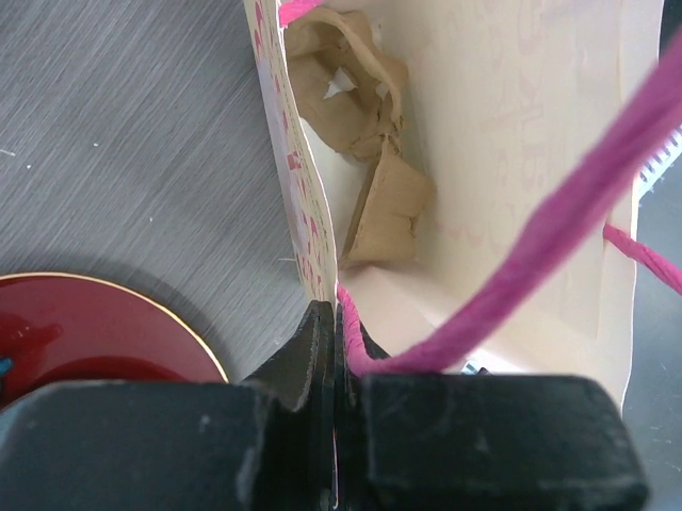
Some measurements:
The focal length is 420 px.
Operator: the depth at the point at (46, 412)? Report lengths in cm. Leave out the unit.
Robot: 3.3
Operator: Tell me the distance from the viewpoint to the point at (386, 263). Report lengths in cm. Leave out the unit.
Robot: 35.7
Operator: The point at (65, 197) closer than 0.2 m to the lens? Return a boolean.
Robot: false
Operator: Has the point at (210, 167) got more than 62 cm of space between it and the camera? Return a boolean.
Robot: false
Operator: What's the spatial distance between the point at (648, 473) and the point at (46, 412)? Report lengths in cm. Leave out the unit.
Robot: 63.2
